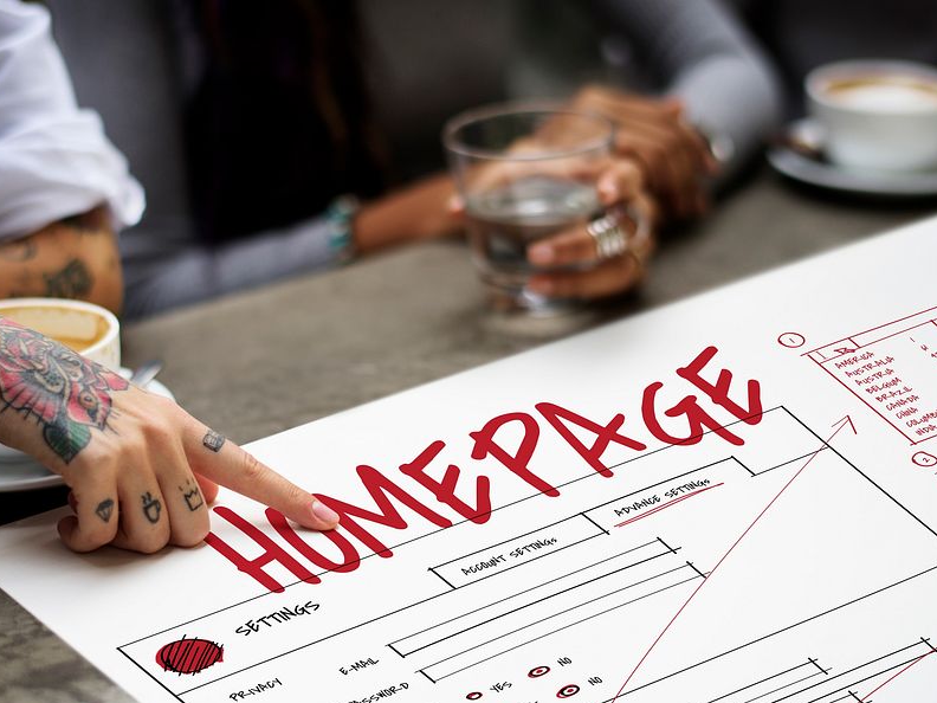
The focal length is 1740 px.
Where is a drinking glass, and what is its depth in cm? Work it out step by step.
Location: (525, 188)
Endpoints: (506, 307), (537, 103)
Span in the image = sqrt((537 - 506)**2 + (307 - 103)**2) = 206 px
True span ~ 10.4 cm
Depth = focal length * true span / span in the image = 1740 * 10.4 / 206 = 87.8 cm
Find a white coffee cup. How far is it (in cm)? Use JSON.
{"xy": [57, 327], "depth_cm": 77.8}
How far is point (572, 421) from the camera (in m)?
0.747
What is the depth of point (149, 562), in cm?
67.9
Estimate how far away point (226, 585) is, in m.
0.664
